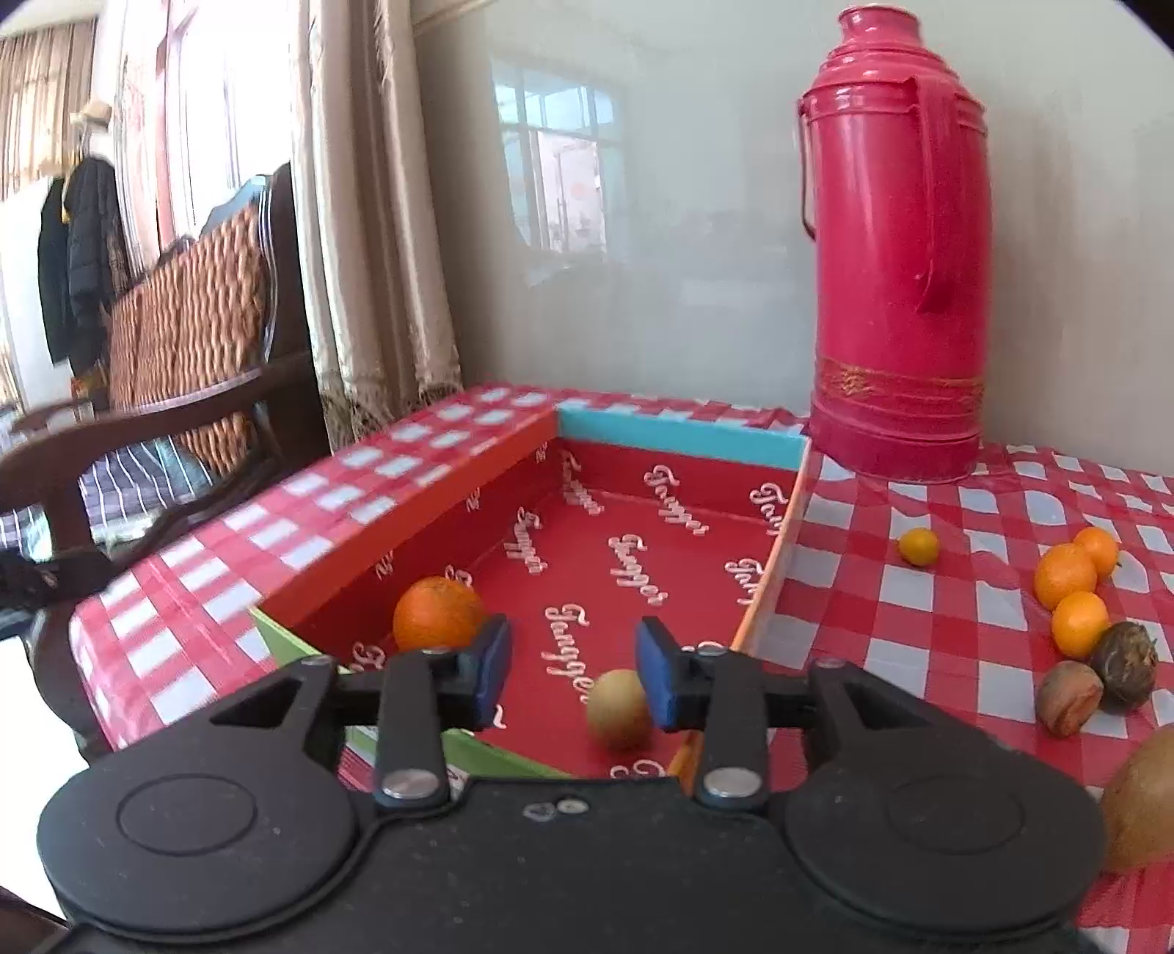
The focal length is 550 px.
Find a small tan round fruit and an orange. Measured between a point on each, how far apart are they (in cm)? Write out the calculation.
Small tan round fruit: at (618, 709), depth ≈ 17.9 cm
Orange: at (439, 613), depth ≈ 21.2 cm
Difference in the image plane ≈ 7.4 cm
Depth difference = 21.2 - 17.9 = 3.3 cm
Distance = √(difference in the image plane² + depth difference²) = √(7.4² + 3.3²) = 8.1 cm
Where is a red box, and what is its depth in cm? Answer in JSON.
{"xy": [676, 435], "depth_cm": 32.5}
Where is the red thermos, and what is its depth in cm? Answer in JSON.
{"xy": [899, 243], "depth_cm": 28.0}
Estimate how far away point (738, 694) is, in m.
0.079
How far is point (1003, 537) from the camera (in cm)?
26.5
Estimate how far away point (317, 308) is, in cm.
62.1
